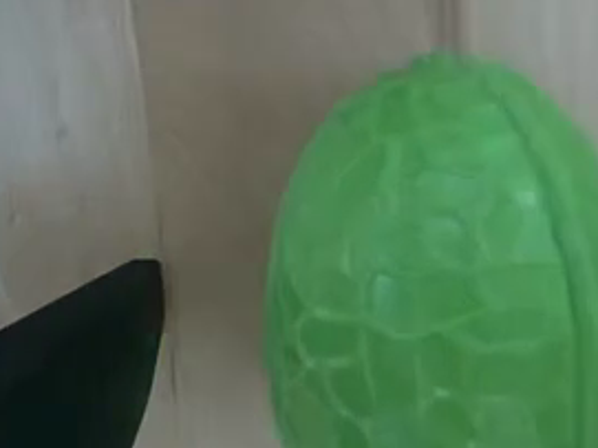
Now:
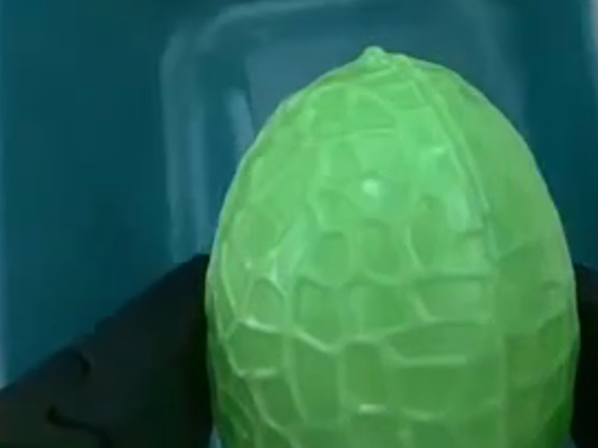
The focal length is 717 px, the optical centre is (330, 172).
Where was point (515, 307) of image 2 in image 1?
moved
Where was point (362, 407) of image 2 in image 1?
moved
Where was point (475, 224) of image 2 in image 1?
moved
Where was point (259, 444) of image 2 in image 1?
moved
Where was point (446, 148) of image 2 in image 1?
moved
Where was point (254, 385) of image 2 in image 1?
moved
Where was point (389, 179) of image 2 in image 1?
moved
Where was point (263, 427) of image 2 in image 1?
moved
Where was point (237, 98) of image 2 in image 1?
out of view
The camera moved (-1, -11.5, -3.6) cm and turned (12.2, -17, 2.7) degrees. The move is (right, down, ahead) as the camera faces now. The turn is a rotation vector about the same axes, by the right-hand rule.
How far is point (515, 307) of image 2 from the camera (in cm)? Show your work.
Same point in image 1: it moved, so can't triangulate
Depth by eye: about 7.7 cm
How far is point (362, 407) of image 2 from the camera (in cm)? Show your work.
Same point in image 1: it moved, so can't triangulate
Depth by eye: about 7.4 cm
